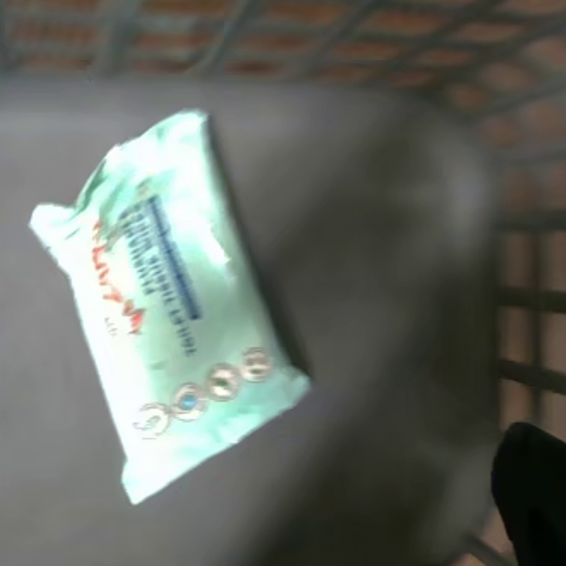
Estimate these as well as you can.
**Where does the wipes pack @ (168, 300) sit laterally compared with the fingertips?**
Left: 2.3 cm.

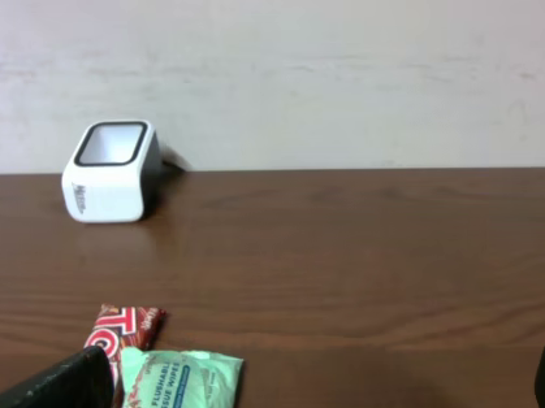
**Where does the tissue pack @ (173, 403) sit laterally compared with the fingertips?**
Left: 8.3 cm.

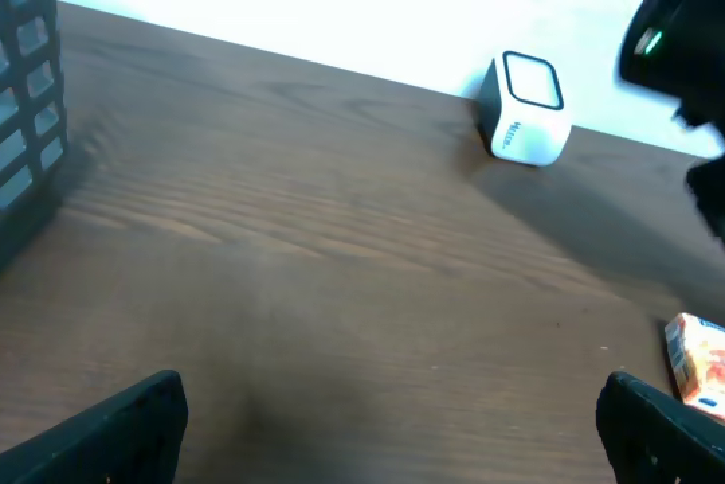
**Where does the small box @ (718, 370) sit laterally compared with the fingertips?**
Right: 23.6 cm.

